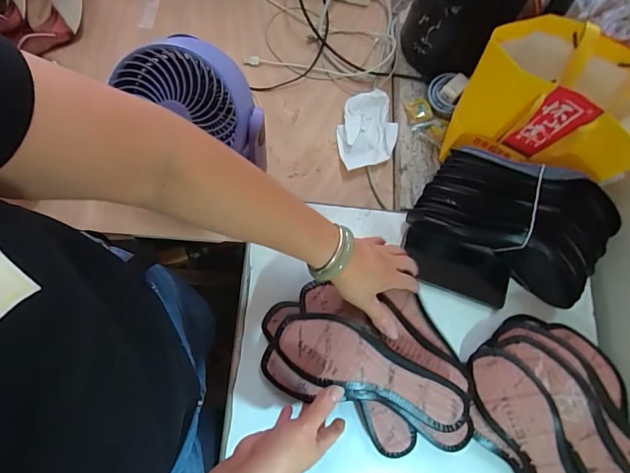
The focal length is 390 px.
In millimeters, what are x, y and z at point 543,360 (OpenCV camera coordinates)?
(285, 156, 507)

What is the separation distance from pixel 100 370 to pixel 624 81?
0.743m

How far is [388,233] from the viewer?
0.602 metres

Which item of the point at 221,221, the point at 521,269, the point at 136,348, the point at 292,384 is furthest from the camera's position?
the point at 521,269

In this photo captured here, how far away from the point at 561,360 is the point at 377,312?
0.239 meters

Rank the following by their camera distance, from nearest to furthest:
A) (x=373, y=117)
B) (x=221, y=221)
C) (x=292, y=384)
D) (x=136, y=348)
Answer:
(x=221, y=221)
(x=136, y=348)
(x=292, y=384)
(x=373, y=117)

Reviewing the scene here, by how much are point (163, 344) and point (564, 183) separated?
1.792 feet

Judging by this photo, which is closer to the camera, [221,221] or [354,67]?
[221,221]

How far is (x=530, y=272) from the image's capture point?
0.574 m

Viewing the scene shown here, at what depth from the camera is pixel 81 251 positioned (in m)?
0.410

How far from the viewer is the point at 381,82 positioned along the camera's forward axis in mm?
719

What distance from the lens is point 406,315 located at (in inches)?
21.14

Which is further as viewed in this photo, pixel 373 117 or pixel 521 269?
pixel 373 117

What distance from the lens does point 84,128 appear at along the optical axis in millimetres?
233

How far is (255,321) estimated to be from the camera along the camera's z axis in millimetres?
577

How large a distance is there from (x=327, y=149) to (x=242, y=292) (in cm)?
30.3

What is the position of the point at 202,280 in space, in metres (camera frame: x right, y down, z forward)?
(-0.348, 0.137, 1.180)

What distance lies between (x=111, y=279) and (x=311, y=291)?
246 mm

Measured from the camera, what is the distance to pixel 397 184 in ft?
2.168

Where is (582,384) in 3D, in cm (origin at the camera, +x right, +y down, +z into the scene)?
(31.8, 17.6, 48.5)

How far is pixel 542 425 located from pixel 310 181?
0.463 metres

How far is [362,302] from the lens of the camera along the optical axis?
468mm

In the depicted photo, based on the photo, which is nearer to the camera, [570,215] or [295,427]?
[295,427]
